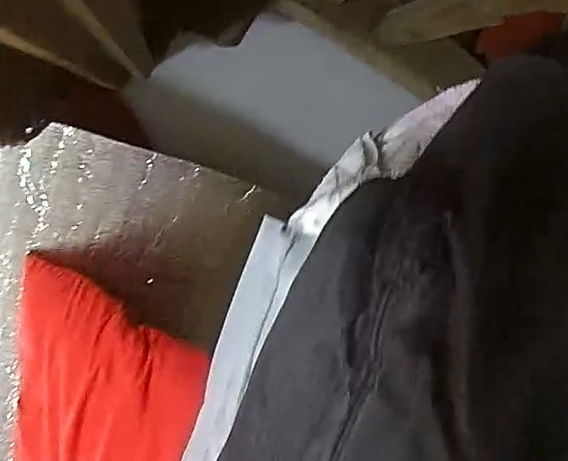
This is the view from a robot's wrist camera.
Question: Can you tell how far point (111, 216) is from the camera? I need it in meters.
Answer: 0.673 m.

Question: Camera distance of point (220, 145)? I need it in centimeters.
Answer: 70.9 cm.

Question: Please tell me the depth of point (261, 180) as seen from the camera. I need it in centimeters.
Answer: 73.8 cm.

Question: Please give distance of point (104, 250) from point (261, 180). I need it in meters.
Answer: 0.242 m.

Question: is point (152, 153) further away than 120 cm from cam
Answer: Nope.

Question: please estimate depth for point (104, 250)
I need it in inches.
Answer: 26.8 in.

